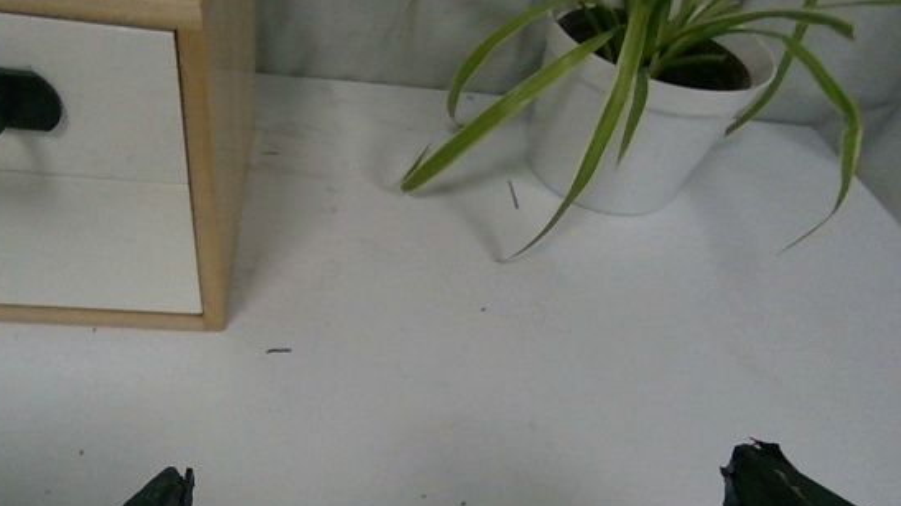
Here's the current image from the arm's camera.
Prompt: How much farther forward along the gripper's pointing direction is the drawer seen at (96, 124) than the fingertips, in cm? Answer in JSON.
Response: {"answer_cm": 24.1}

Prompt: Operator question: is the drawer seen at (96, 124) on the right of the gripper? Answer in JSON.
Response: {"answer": false}

